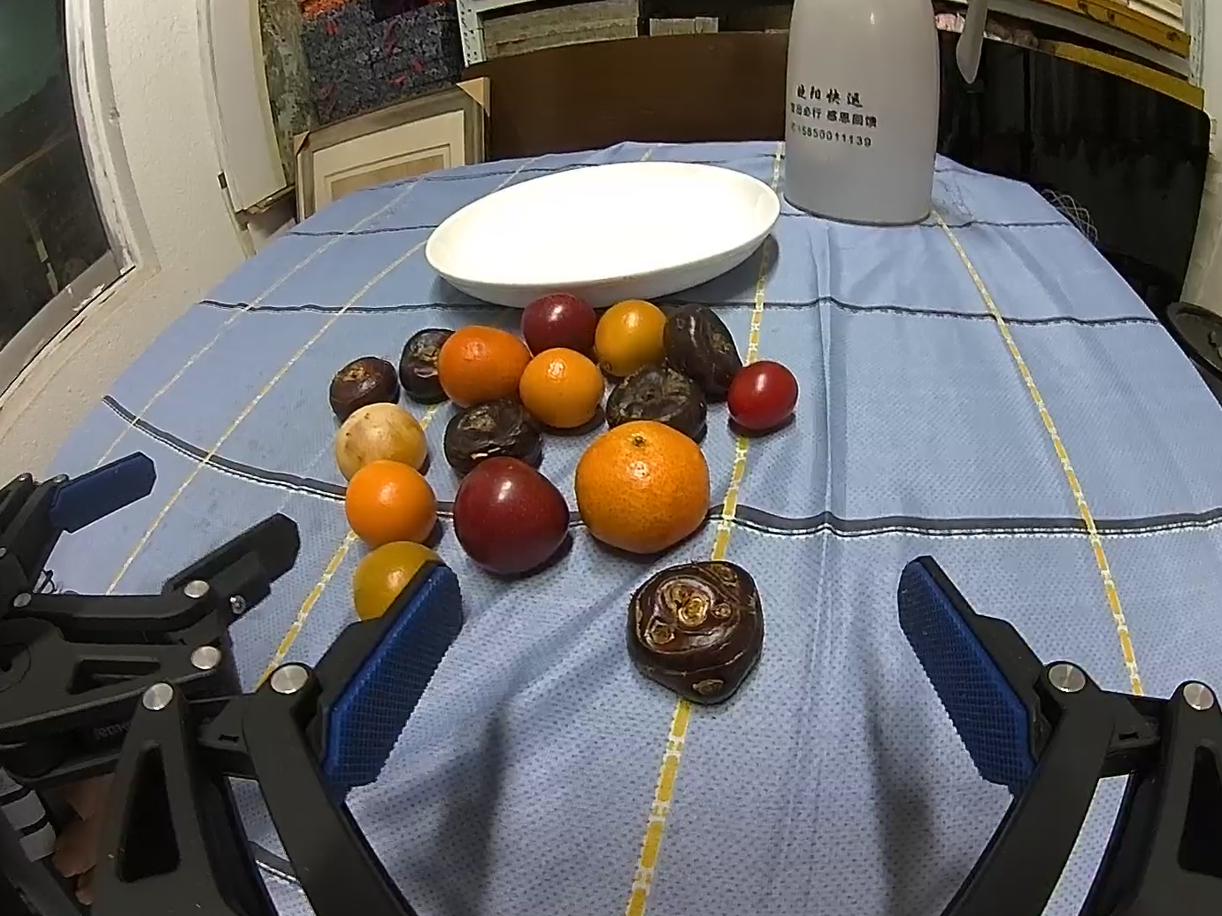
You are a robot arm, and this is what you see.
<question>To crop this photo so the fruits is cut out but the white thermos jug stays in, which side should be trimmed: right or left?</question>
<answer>left</answer>
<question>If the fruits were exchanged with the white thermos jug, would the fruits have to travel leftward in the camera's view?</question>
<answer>no</answer>
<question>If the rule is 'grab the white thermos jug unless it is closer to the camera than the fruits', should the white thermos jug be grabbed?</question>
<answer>yes</answer>
